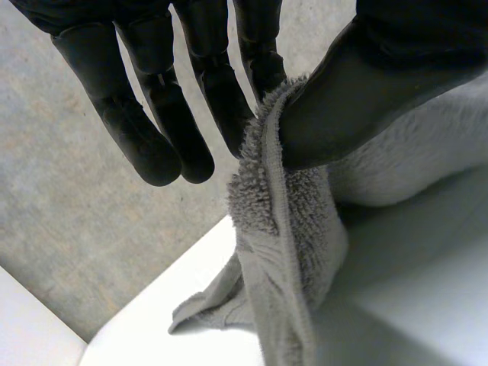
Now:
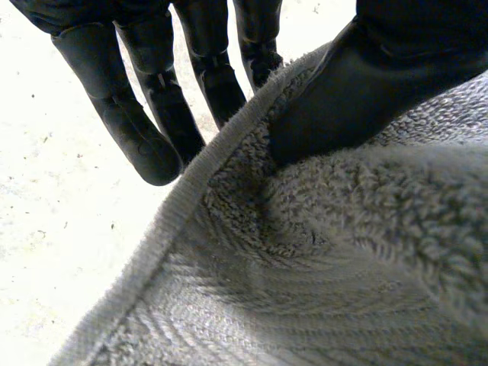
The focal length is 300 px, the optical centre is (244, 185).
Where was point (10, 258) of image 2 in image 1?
[118, 209]
